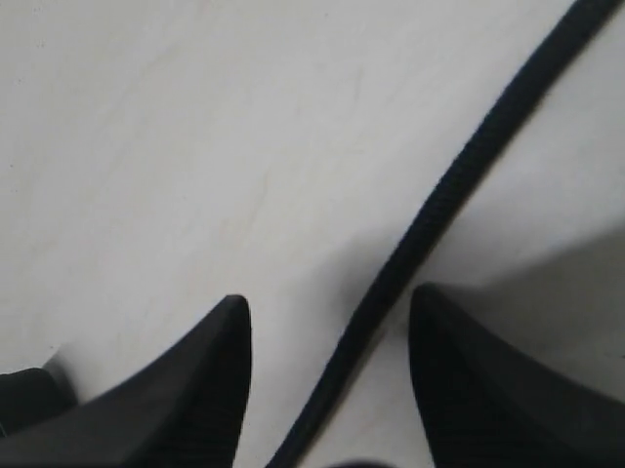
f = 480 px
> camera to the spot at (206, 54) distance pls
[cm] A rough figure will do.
16
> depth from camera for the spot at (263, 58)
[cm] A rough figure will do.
14
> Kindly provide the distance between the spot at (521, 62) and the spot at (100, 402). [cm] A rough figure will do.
10
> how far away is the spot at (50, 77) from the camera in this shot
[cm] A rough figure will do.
22
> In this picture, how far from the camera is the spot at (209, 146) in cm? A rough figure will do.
16
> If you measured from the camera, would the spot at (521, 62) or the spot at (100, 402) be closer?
spot at (100, 402)
